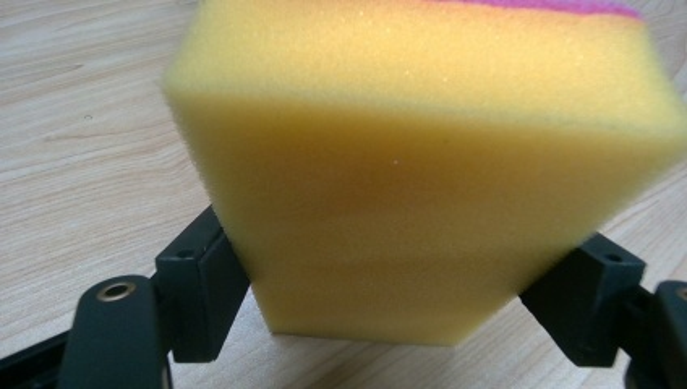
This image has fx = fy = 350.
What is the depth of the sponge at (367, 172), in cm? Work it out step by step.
Actual size ≈ 5.8 cm
Endpoints: (200, 172), (663, 172)
Apparent size = 663 − 200 = 463 px
Distance from the camera = focal length × actual size / apparent size = 350 × 5.8 / 463 = 4.4 cm
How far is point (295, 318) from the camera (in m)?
0.097
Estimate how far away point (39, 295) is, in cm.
13.3
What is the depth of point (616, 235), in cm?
16.2
